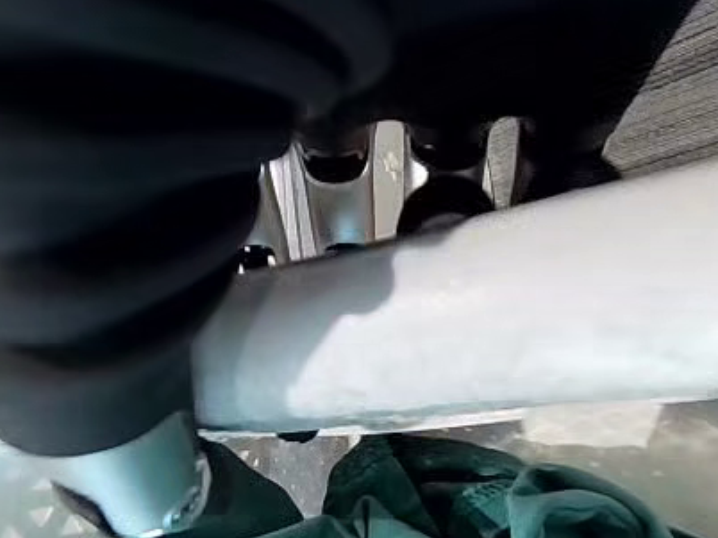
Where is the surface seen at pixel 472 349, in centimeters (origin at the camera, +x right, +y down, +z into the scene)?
(1.5, 1.1, 6.9)

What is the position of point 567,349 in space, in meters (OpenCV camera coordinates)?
(0.026, 0.010, 0.064)

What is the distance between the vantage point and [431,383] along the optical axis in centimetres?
7.5

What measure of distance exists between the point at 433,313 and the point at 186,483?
0.051 meters

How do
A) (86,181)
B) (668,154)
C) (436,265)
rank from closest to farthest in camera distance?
(86,181) < (436,265) < (668,154)

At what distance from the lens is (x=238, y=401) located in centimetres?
9.0

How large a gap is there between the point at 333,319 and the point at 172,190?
3.3 cm

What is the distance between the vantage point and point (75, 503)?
3.24 inches

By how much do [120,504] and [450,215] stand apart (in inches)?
2.79

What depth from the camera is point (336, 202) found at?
12.5 centimetres

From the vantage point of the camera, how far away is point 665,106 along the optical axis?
2.186 ft

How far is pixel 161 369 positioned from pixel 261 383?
0.018 m

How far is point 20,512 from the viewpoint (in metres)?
0.175

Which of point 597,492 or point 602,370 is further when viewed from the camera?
point 597,492

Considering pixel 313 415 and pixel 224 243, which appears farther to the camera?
pixel 313 415

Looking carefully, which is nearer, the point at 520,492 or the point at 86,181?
the point at 86,181

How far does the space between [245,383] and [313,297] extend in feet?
0.063

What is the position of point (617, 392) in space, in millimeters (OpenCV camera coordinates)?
(33, 16, 65)

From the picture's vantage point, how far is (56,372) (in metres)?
0.062

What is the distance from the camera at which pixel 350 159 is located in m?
0.116

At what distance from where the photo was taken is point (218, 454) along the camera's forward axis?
0.415 ft

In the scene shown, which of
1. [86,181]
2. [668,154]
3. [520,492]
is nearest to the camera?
[86,181]

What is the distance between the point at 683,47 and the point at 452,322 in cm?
73.6
